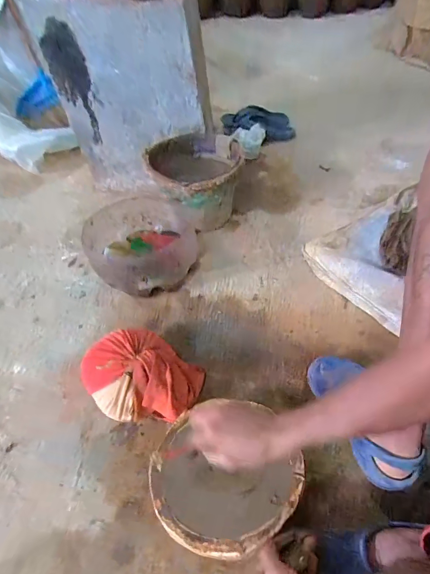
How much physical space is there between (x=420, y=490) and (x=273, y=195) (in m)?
0.857

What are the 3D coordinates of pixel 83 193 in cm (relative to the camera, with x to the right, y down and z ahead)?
(-36.2, -24.0, 114.4)

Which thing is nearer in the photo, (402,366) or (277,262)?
(402,366)

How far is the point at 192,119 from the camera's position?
1.065 metres

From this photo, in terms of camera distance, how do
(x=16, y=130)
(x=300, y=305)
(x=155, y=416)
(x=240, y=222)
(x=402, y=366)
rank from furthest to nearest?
1. (x=16, y=130)
2. (x=240, y=222)
3. (x=300, y=305)
4. (x=155, y=416)
5. (x=402, y=366)

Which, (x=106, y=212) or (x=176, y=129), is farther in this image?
(x=176, y=129)

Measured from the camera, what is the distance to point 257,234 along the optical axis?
96.9cm

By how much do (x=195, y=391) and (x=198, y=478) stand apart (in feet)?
0.520

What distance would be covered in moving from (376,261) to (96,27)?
0.842m

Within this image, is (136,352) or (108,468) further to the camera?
(136,352)

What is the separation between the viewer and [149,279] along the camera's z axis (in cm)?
79.9

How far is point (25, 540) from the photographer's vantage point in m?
0.479

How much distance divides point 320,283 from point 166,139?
1.915 feet

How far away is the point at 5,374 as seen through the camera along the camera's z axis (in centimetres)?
73.9

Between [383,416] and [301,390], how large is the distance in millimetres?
288

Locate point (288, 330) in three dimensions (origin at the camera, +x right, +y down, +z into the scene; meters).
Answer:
(0.166, 0.101, 0.722)

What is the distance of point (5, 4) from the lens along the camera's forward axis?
1.444 meters

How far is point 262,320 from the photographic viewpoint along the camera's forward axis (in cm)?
75.2

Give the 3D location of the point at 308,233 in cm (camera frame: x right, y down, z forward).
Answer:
(26.4, -13.1, 95.1)

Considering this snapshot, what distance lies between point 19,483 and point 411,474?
635 mm

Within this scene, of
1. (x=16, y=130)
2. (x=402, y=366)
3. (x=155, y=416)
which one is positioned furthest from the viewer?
(x=16, y=130)

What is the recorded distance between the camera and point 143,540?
0.456m

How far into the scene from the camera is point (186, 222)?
993 mm
